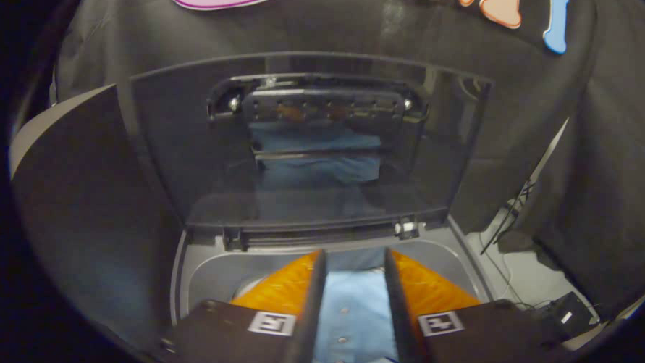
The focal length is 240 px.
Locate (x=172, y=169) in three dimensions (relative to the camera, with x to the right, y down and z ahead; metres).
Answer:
(-0.153, -0.009, 0.206)

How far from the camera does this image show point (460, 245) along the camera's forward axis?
0.251 meters

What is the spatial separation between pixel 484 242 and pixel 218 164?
117.1 cm

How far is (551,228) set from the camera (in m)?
0.661

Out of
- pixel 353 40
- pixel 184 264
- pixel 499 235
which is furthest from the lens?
pixel 499 235

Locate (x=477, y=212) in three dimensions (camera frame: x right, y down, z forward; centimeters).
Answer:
(57.0, 14.9, 74.7)

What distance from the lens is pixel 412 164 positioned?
0.239m

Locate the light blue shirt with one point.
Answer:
(357, 326)

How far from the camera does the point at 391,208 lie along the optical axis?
27.2 centimetres

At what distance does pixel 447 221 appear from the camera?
0.279 meters

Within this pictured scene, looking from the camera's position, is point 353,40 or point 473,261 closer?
point 473,261

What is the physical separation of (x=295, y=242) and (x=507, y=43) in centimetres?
57.0

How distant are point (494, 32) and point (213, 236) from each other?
610mm

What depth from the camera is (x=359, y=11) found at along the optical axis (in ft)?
0.881

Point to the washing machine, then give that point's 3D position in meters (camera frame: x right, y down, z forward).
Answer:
(198, 274), at (-0.138, 0.117, 0.214)

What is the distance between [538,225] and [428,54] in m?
1.016

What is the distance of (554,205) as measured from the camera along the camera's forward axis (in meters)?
0.638

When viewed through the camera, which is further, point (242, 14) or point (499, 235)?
point (499, 235)

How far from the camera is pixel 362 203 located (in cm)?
26.5
